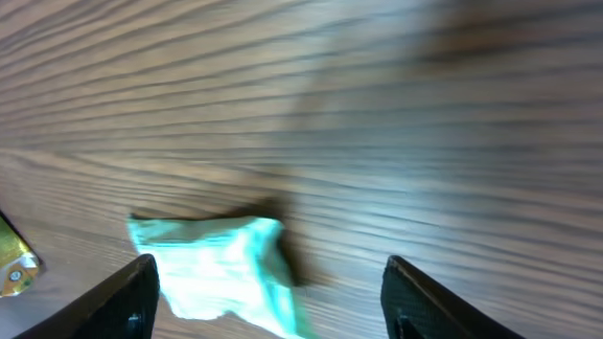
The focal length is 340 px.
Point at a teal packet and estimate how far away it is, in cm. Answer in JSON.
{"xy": [219, 270], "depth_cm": 18.0}
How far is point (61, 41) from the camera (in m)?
0.192
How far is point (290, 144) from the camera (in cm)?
16.3
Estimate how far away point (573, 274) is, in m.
0.137
